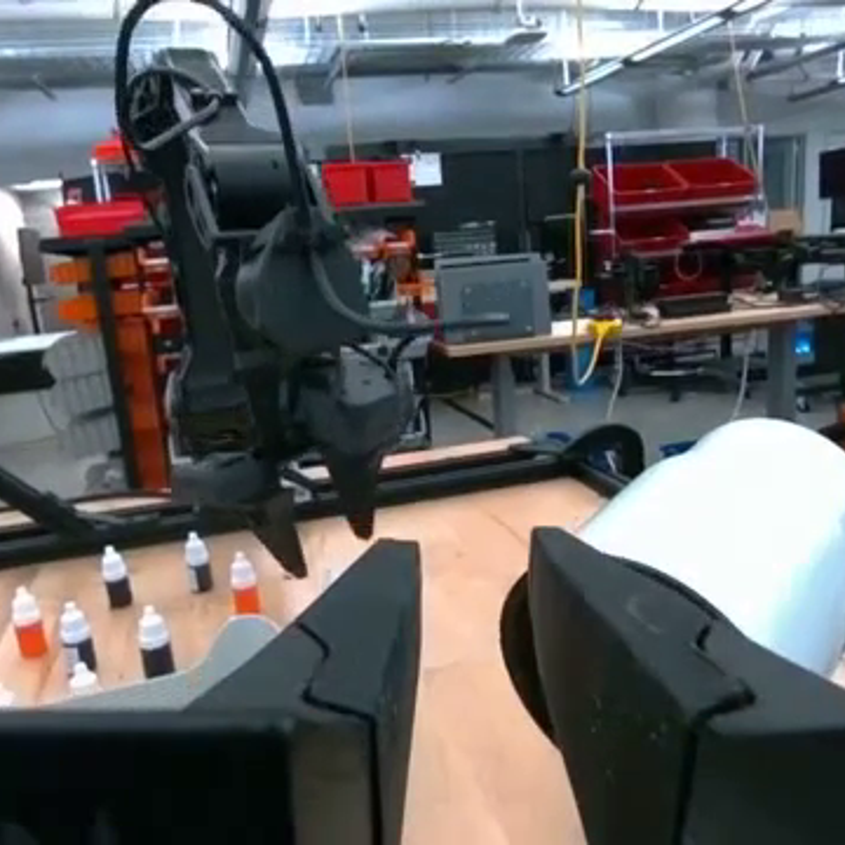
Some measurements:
<question>How far would the fingers have to move in a straight line to touch the cup in millimeters?</question>
<answer>Something like 183 millimeters.</answer>
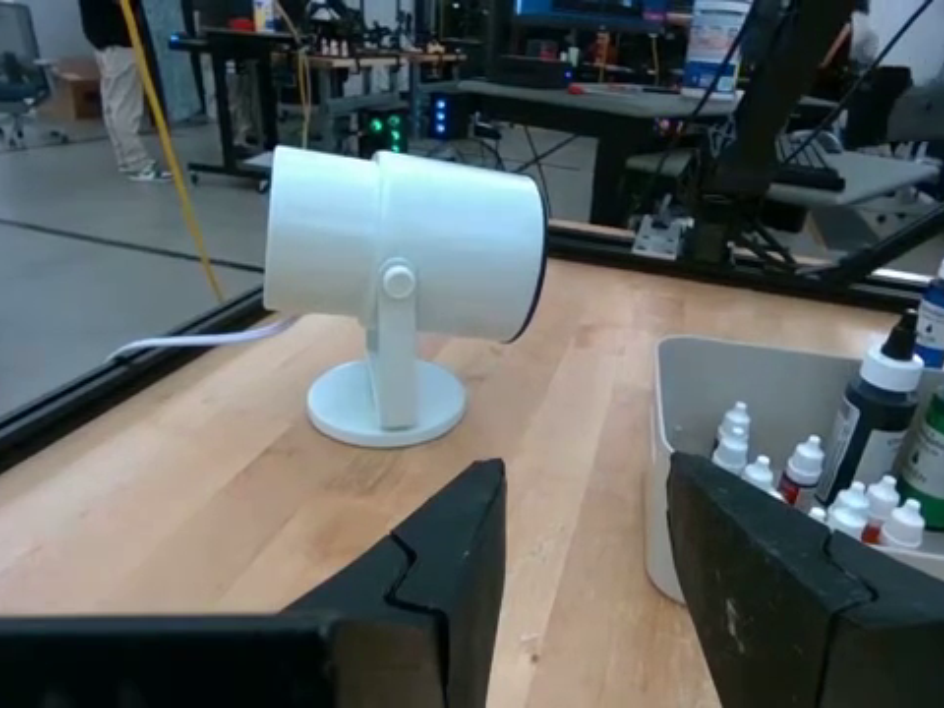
<question>How far would the fingers have to move in a straight line to touch the bin near x=691, y=404 in millimeters?</question>
<answer>Something like 292 millimeters.</answer>
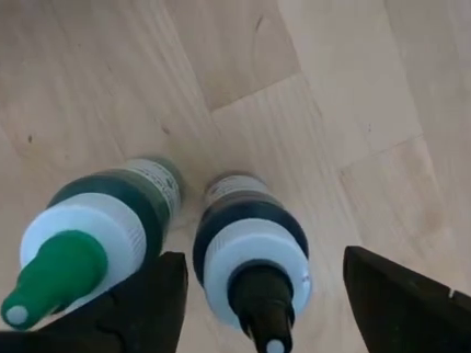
<question>How far would the fingers have to move in a straight line to touch the black-tipped bottle near x=254, y=261 in millimeters?</question>
<answer>Something like 25 millimeters.</answer>
